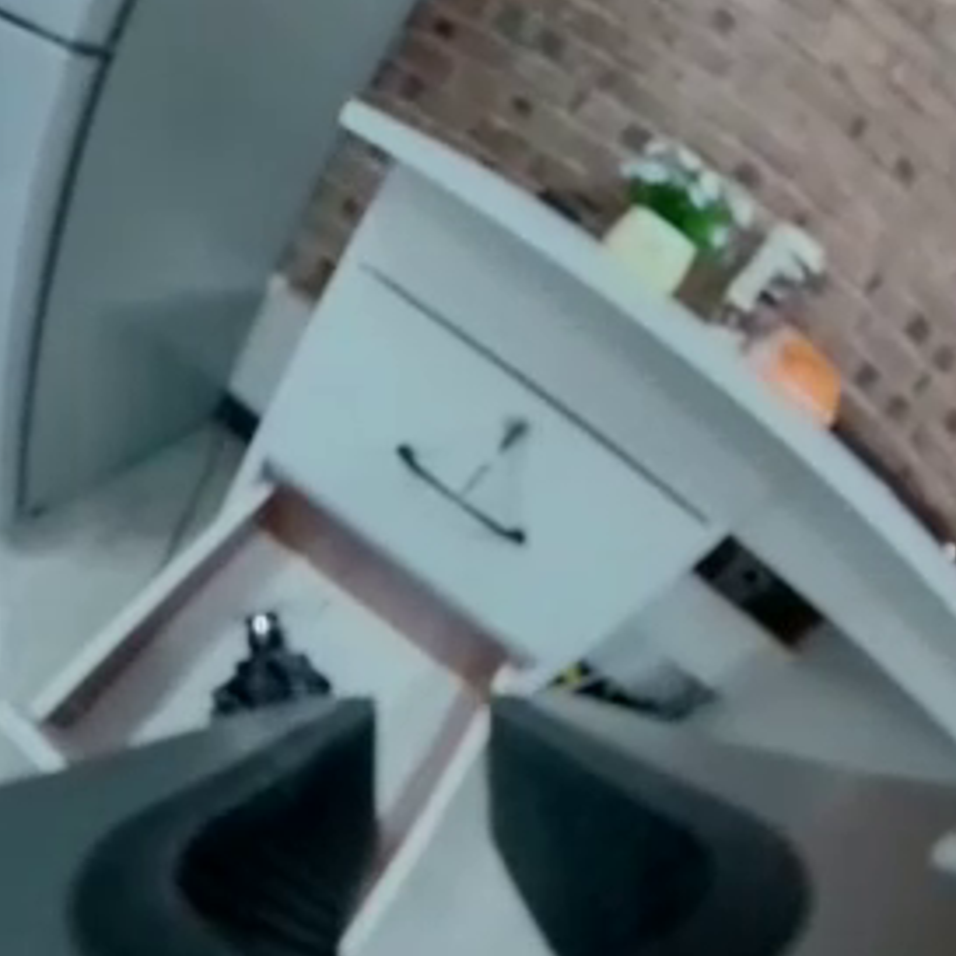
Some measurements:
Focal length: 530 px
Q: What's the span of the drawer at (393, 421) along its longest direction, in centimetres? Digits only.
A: 31.4
